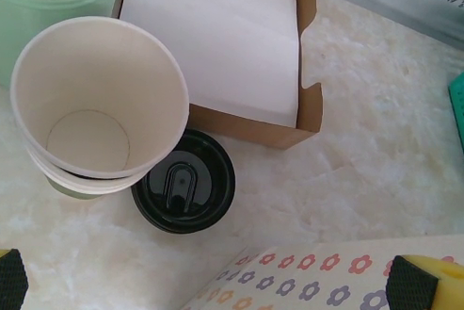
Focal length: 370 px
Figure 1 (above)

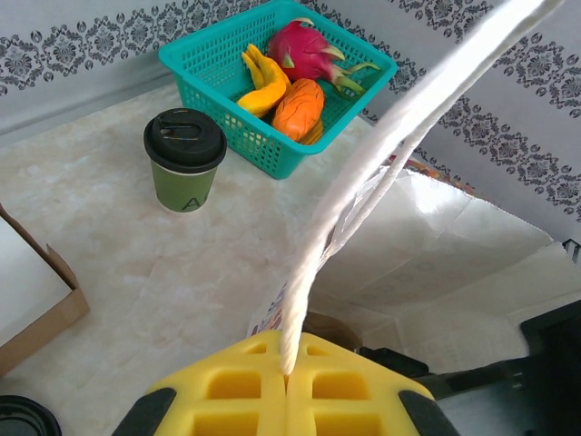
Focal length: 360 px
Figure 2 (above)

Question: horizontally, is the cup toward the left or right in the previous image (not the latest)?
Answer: left

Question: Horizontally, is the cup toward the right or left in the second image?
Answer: left

